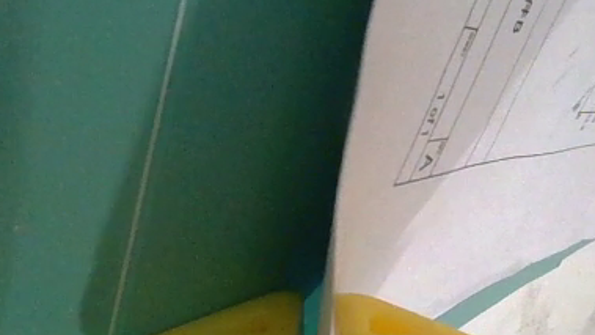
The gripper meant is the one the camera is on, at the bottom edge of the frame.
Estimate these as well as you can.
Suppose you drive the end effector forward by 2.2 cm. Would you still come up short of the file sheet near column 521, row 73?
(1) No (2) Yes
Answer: 2
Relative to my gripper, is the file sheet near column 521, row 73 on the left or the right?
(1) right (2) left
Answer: 1
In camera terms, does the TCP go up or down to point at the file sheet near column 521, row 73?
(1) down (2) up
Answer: 2
